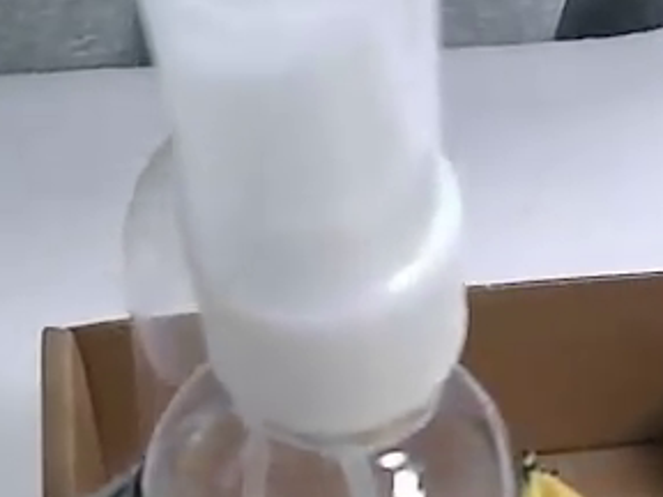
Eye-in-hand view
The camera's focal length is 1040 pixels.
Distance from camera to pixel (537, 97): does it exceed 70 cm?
no
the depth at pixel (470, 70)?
44.8 cm
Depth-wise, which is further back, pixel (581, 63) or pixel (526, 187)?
pixel (581, 63)
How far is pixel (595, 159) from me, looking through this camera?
40.0 cm
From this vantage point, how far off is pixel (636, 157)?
40.2 cm
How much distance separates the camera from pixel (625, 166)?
39.7 cm
